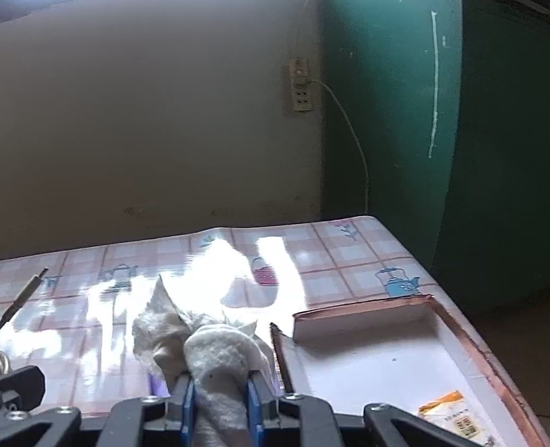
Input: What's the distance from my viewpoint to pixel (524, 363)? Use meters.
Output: 0.830 meters
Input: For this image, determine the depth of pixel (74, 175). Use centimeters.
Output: 96.6 centimeters
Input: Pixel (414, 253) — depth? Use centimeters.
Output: 79.9 centimeters
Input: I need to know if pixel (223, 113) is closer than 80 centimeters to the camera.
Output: no
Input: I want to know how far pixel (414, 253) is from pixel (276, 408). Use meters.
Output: 0.764 meters
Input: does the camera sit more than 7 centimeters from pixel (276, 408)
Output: yes
